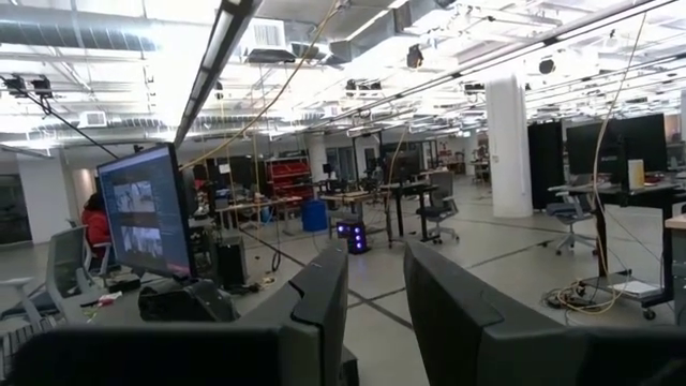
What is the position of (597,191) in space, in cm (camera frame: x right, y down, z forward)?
(210.7, -2.1, 284.1)

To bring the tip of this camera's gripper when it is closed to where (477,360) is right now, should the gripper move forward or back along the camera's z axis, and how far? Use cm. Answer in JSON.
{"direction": "back", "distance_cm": 5.0}

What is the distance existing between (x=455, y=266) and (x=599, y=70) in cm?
655.6

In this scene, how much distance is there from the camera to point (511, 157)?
5.549 meters

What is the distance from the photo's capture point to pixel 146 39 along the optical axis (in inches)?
126.49

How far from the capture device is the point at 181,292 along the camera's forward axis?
55.2 centimetres

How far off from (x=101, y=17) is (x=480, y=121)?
18.081 ft

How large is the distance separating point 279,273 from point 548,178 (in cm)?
455.6

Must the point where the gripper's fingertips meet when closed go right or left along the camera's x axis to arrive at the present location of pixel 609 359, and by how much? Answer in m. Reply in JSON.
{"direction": "right", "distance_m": 0.016}

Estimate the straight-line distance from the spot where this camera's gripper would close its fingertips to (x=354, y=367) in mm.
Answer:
2249

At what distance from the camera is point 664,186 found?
2.561m

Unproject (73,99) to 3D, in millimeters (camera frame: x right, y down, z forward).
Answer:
(-3583, -1260, 4571)

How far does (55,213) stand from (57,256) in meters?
2.986

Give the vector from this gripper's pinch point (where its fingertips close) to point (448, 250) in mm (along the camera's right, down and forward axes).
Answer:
(1431, 750, 4610)

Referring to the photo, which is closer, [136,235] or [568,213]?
[136,235]

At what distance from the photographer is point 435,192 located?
210.87 inches

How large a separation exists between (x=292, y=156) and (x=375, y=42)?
96.52 inches

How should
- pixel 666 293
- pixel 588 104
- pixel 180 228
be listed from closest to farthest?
pixel 180 228, pixel 666 293, pixel 588 104

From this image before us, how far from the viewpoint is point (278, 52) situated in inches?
145.04

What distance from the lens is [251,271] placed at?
4.687m

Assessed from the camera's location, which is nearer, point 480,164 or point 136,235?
point 136,235

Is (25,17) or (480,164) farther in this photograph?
(480,164)

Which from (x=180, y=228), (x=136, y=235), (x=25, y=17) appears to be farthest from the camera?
(x=25, y=17)

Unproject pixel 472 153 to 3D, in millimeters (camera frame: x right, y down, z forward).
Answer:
(2356, -728, 6304)

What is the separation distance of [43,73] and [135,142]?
1.451 metres

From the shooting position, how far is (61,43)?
10.019 ft

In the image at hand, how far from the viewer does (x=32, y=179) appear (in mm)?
4851
